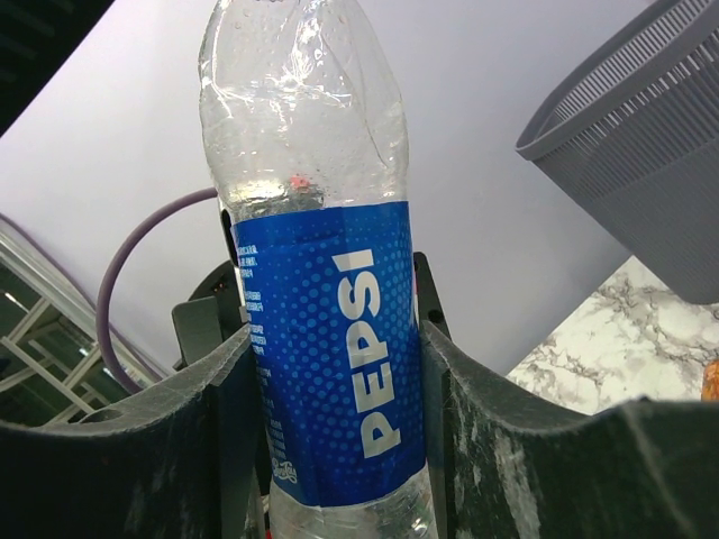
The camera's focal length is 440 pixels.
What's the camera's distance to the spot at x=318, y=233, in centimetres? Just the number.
10.1
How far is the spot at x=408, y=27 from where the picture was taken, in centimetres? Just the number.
71.3
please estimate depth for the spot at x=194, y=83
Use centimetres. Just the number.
70.9
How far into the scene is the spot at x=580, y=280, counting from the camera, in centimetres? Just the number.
79.2
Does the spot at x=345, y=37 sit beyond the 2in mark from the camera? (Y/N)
Y
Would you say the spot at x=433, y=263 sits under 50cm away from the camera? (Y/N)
N
